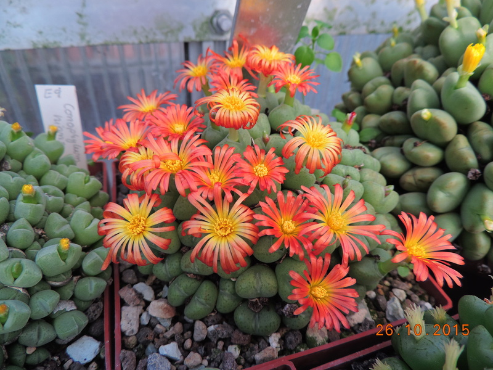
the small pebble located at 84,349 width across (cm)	0.8
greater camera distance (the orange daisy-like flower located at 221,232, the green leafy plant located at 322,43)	green leafy plant
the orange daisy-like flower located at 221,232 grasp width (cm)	2.4
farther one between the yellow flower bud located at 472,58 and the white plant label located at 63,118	white plant label
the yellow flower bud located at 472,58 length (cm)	1.2
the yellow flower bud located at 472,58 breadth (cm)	0.6
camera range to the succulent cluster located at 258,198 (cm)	12.7
